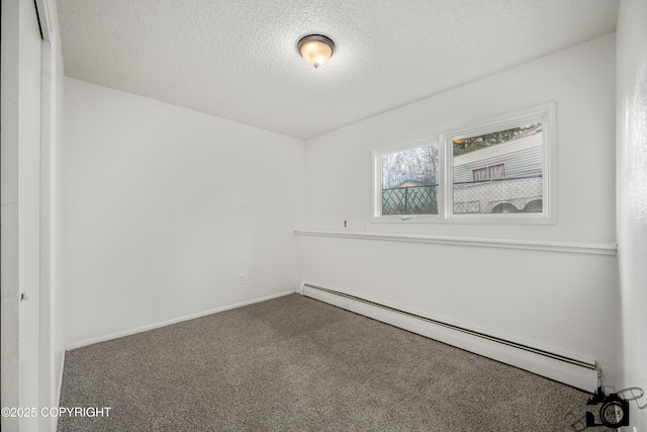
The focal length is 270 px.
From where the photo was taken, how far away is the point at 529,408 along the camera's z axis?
65.6 inches

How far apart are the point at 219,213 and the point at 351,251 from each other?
1721 mm

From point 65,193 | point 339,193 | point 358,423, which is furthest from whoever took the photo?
point 339,193

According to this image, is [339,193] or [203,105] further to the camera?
[339,193]

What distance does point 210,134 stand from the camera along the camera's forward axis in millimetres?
3336

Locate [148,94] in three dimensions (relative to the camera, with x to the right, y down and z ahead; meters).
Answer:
(-1.79, -1.24, 2.80)

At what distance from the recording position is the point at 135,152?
2797 millimetres

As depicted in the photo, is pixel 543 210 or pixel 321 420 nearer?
pixel 321 420

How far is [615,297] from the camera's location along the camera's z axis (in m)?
1.77

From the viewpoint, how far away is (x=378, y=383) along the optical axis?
6.25ft

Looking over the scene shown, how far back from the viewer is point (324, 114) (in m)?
3.37

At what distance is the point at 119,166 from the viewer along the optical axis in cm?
270

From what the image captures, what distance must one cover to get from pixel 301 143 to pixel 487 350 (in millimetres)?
3533

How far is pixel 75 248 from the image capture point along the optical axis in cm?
246

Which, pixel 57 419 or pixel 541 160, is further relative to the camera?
pixel 541 160

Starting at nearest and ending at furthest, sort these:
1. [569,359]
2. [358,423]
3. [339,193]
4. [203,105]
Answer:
[358,423] < [569,359] < [203,105] < [339,193]

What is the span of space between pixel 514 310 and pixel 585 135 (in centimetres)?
141

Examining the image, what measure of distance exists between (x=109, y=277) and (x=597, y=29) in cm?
440

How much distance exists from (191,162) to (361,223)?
2.17 meters

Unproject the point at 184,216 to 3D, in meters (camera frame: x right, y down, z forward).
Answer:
(-1.59, 0.00, 3.13)

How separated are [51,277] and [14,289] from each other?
676 millimetres

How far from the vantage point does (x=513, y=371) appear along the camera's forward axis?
6.73 feet

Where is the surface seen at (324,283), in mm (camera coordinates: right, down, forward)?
(7, 959, 3881)
